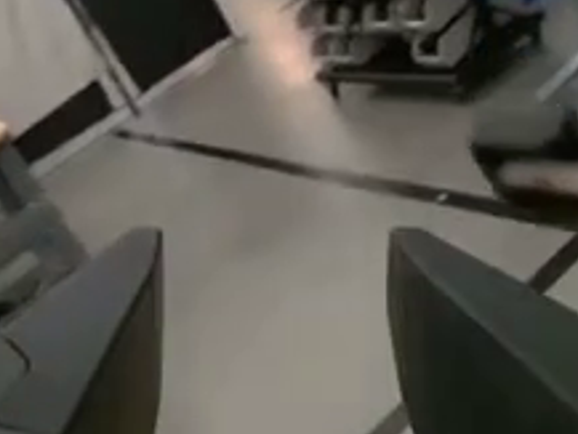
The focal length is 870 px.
how far the spot at [312, 427] from the spot at [161, 147]
(A) 2.5m
(B) 4.1m
-> (A)
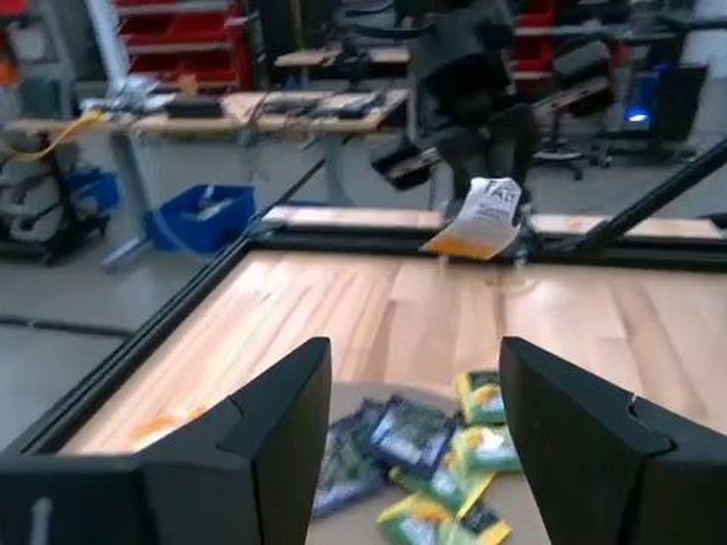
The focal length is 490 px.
how far the spot at [377, 153] from the spot at [630, 152]
(A) 7.5m
(B) 3.9m
-> (B)
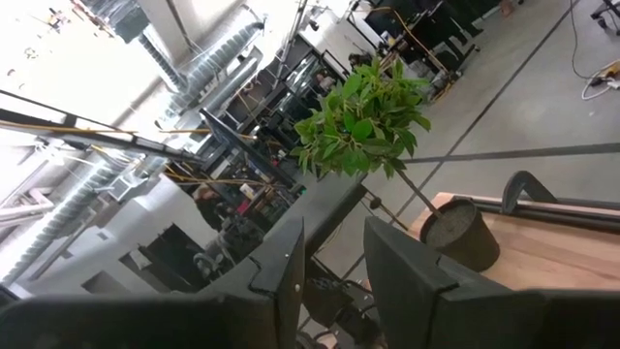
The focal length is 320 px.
how far the spot at [499, 274] from the spot at [139, 228]
(A) 4.8m
(B) 10.0m
-> (A)
